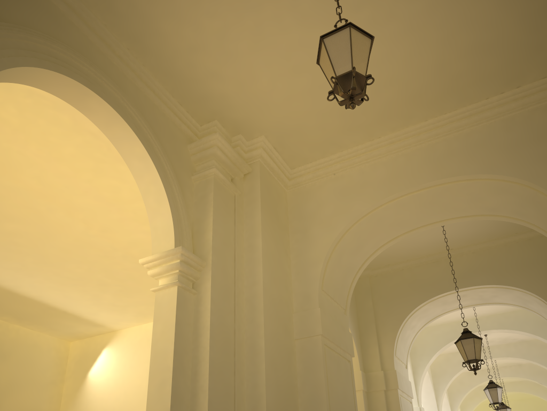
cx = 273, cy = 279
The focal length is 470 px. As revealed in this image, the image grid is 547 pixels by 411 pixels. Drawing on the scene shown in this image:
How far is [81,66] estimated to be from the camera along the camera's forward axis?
5.22 metres

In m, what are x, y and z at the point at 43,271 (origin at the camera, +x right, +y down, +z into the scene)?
(-5.71, -0.21, 11.59)

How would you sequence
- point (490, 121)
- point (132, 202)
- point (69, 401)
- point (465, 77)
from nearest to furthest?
point (465, 77) < point (490, 121) < point (132, 202) < point (69, 401)

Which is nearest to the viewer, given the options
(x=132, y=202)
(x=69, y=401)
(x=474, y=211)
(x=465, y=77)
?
(x=465, y=77)

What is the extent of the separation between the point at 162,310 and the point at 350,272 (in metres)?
3.77

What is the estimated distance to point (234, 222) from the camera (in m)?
7.01

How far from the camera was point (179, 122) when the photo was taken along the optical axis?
269 inches

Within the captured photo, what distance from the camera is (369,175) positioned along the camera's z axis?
763 centimetres

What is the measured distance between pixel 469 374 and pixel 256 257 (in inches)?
729

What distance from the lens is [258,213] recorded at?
713 centimetres

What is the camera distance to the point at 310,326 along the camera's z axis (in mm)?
7089

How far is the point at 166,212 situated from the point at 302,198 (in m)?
2.84

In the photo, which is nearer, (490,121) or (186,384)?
(186,384)

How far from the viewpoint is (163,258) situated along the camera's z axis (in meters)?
5.91

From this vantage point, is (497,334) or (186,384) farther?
(497,334)

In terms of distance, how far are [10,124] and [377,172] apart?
5.76 meters

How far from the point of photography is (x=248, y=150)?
755 centimetres

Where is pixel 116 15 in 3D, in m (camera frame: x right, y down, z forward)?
(-1.86, -3.13, 5.53)

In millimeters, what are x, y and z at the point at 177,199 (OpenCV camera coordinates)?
(-1295, -1084, 6317)

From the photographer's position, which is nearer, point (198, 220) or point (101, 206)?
point (198, 220)

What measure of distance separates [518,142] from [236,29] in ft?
13.7

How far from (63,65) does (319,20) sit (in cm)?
300

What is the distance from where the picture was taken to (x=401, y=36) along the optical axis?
5913 mm
